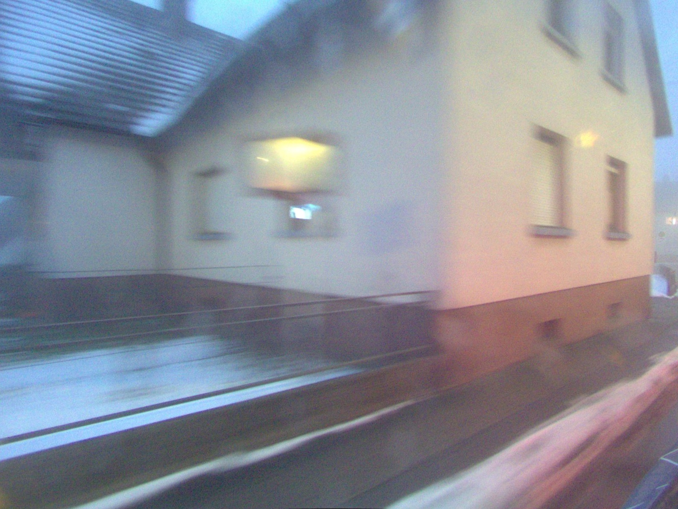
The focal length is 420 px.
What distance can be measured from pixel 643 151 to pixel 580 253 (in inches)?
152

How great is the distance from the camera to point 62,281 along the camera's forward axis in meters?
9.32

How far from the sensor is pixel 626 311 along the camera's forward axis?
805 centimetres

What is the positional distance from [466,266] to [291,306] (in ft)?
9.88

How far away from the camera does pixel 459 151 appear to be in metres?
4.42

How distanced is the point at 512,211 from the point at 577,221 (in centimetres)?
202

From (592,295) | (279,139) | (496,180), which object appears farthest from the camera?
(592,295)

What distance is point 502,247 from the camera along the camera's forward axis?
5019 millimetres

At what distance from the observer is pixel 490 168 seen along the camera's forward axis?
15.9 feet

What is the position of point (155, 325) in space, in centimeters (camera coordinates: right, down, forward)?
(-391, 146, 895)

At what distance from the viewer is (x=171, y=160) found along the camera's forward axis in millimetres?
2394

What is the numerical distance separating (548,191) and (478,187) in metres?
2.20

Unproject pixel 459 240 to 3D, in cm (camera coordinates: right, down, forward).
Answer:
(126, -14, 440)

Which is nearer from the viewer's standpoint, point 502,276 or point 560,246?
point 502,276

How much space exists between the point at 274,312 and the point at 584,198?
5.44 meters

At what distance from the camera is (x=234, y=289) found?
8012mm

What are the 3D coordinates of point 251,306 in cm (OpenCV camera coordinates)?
(-155, 88, 749)

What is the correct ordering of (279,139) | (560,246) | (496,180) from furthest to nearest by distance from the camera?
(560,246) > (496,180) > (279,139)

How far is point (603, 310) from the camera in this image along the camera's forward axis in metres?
7.33

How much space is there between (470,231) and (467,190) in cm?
43

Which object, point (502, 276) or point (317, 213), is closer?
point (502, 276)

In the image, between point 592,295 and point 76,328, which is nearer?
point 592,295

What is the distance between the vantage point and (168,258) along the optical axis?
10.7 metres
